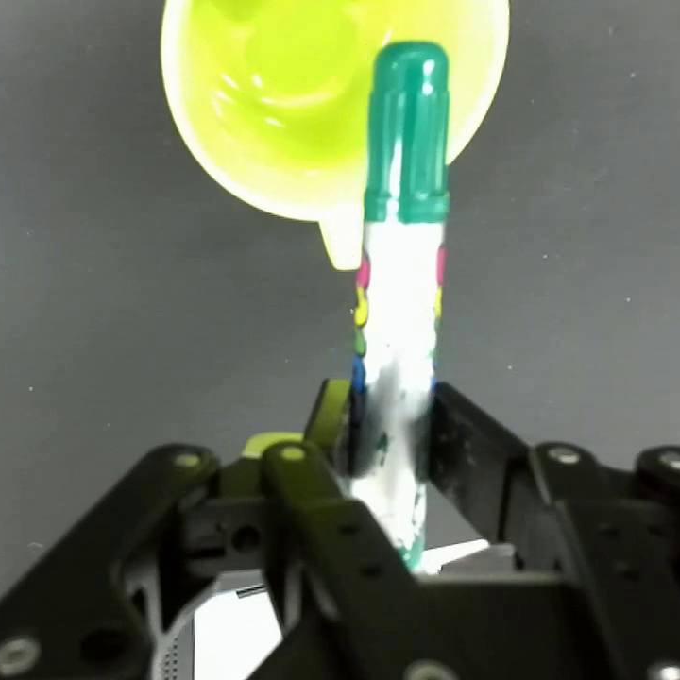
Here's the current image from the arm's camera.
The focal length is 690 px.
<question>Would the marker located at (406, 201) lead if the marker located at (406, 201) and the yellow-green mug located at (267, 59) got reeled in toward the camera together?
A) no B) yes</question>
<answer>B</answer>
<question>First claim: the marker located at (406, 201) is nearer the camera than the yellow-green mug located at (267, 59). Second claim: the yellow-green mug located at (267, 59) is nearer the camera than the marker located at (406, 201). Which is true, the first claim or the second claim?
A) the second claim B) the first claim</question>
<answer>B</answer>
<question>If we keep only the pixel columns to the left of the marker located at (406, 201)'s center, is the yellow-green mug located at (267, 59)'s center kept?
A) yes B) no</question>
<answer>A</answer>
<question>If a person described the yellow-green mug located at (267, 59) as being to the left of the marker located at (406, 201) here, did they make an error?
A) yes B) no</question>
<answer>B</answer>
